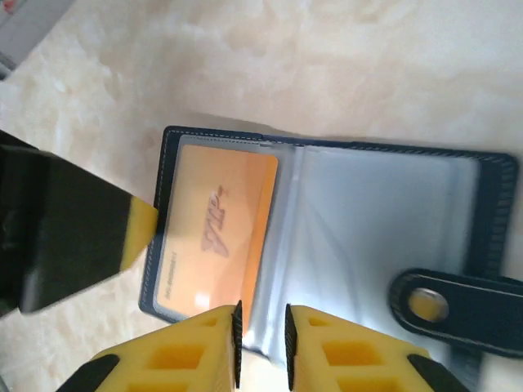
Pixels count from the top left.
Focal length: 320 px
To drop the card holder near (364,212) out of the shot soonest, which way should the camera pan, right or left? Left.
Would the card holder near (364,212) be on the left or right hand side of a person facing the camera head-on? Left.
